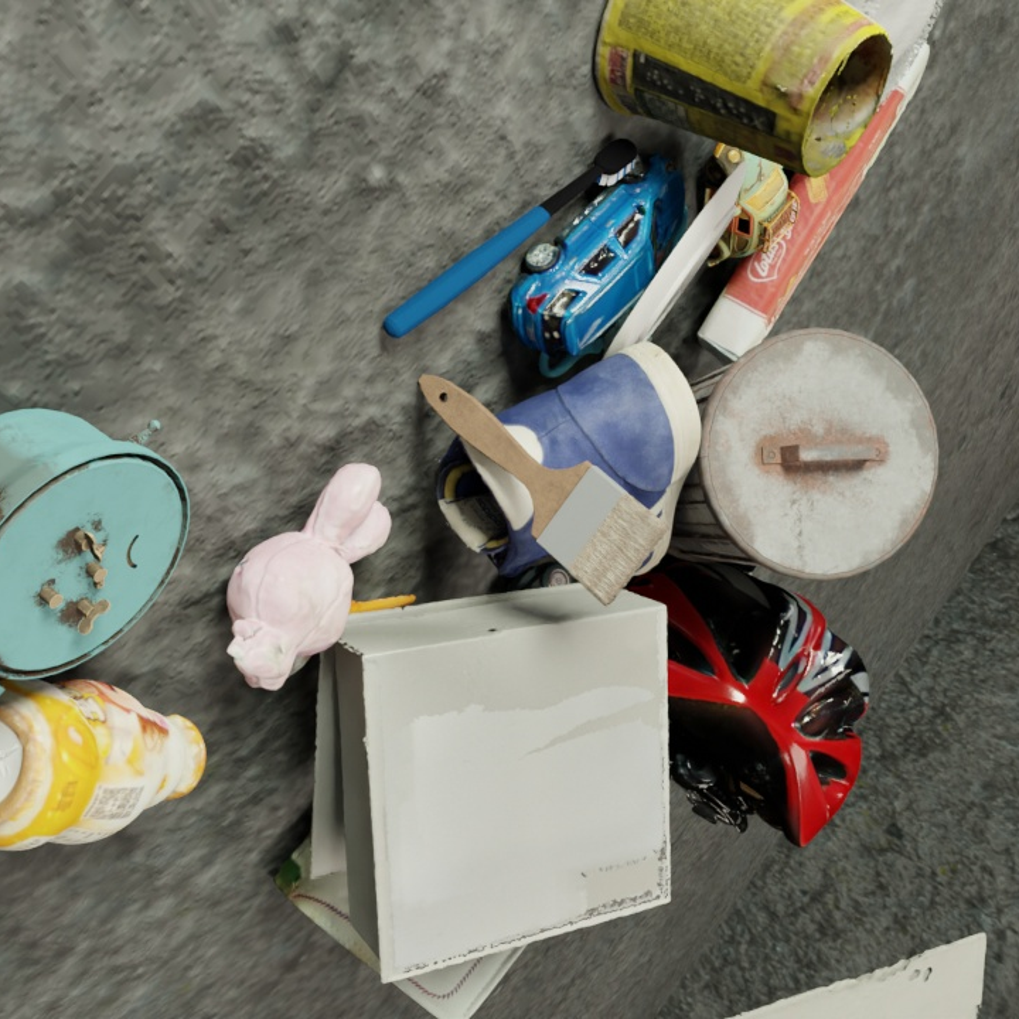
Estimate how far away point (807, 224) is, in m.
0.81
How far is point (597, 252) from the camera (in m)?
0.63
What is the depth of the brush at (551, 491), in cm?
59.0
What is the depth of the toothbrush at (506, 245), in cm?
60.3
